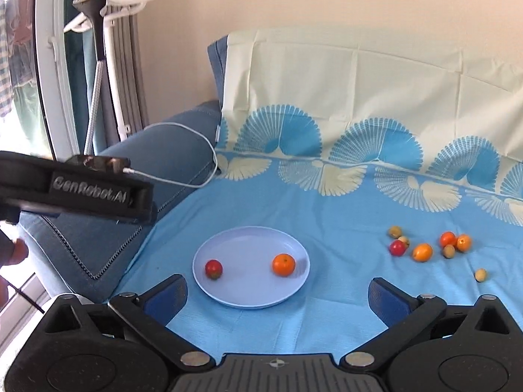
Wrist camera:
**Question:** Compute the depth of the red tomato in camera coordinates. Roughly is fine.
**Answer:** 44 centimeters.

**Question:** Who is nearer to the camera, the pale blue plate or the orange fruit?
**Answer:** The orange fruit.

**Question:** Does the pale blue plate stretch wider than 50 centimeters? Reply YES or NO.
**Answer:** NO.

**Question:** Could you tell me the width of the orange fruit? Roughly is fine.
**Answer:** 4 centimeters.

